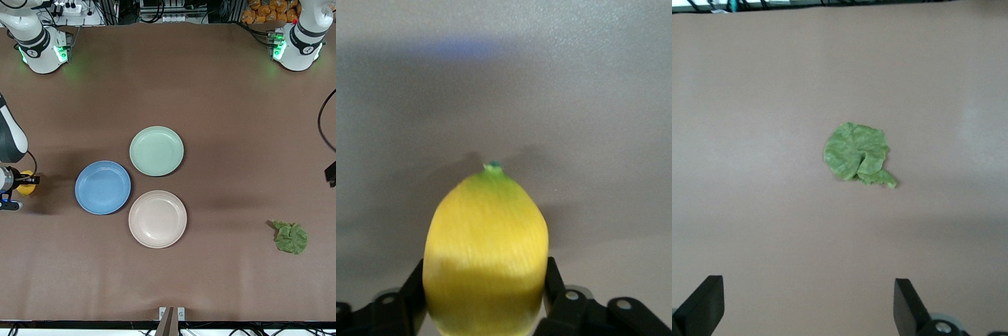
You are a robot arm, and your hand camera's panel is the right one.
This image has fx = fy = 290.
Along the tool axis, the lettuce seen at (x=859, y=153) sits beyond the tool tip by 14 in.
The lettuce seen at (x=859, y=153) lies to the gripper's right.
